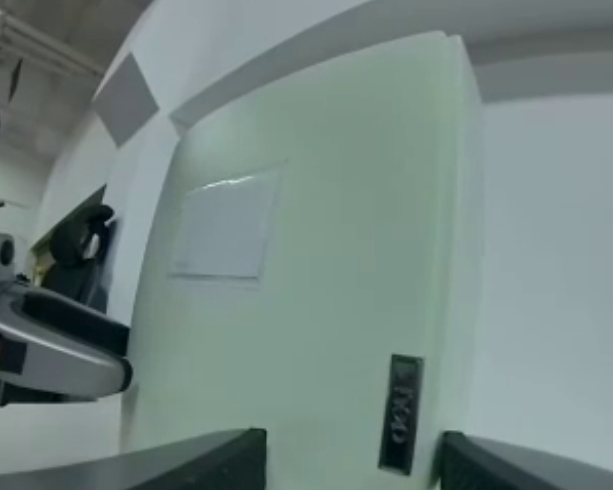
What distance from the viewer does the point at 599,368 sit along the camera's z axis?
0.825 ft

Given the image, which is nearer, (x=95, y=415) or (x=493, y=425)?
(x=493, y=425)

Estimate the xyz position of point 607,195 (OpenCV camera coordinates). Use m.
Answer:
(0.393, -0.080, 0.297)

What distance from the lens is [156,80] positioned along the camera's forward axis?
896 mm

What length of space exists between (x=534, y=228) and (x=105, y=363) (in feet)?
1.568

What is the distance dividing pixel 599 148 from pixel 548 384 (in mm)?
340

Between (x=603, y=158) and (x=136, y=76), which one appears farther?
(x=136, y=76)

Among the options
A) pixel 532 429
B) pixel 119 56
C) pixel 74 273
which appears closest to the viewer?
pixel 532 429

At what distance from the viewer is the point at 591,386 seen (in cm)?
25.1

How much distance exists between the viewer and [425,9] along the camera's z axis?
0.454 metres

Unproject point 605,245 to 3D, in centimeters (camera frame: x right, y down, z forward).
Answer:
(37.6, -1.2, 28.6)

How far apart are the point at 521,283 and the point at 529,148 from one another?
210 millimetres

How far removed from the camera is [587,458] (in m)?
0.224

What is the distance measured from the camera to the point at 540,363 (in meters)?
0.301

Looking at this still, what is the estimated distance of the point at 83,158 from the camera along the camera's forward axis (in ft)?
7.361

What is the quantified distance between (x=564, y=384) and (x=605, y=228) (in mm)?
212

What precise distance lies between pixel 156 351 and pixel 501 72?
0.621 metres

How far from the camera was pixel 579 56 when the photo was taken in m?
0.360

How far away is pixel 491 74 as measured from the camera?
0.458 meters

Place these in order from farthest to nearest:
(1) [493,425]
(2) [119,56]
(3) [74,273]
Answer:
(2) [119,56] > (3) [74,273] > (1) [493,425]

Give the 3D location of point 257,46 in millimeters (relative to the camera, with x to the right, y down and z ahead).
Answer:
(-121, -450, 661)

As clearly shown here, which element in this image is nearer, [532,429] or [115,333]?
[115,333]

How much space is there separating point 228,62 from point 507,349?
84.7cm
